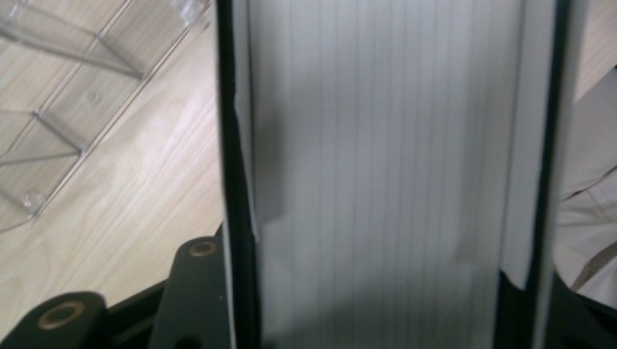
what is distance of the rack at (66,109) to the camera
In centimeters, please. 24.8
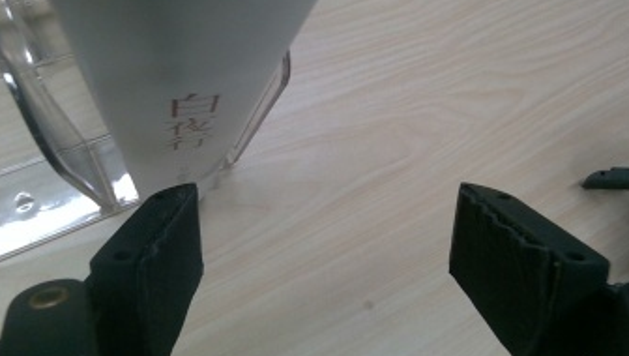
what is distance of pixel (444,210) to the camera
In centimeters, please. 30.8
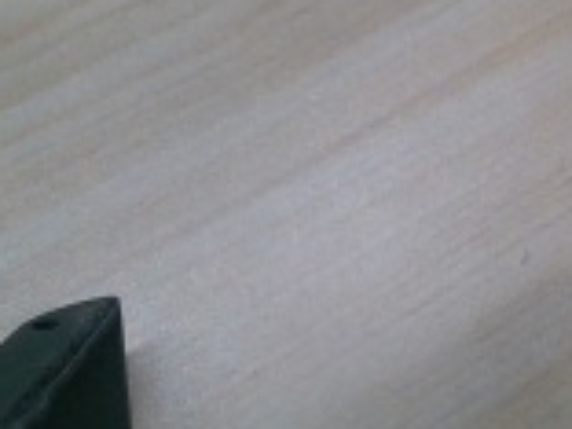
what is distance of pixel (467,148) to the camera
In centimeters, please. 12.9
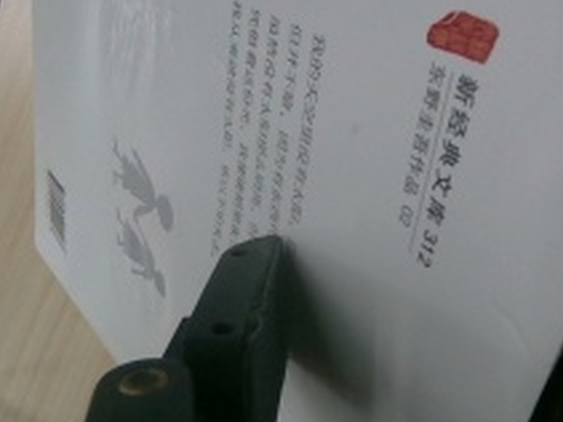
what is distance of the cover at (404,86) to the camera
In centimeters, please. 8.4
